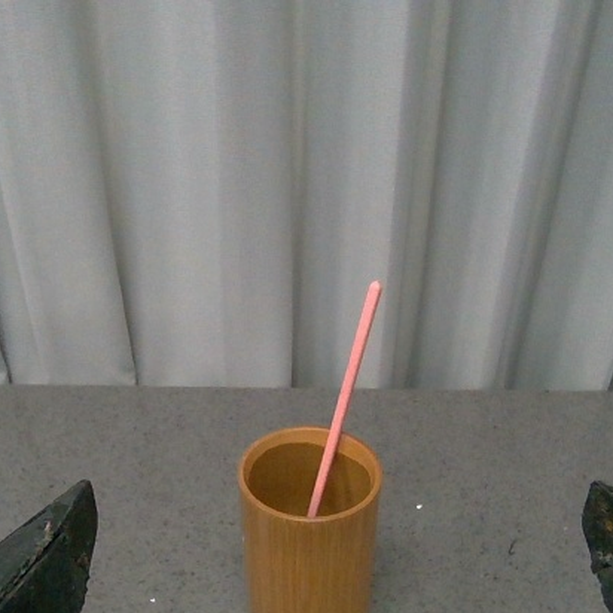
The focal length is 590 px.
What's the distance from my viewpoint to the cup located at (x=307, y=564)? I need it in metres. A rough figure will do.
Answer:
The estimated depth of the cup located at (x=307, y=564) from the camera is 0.32 metres.
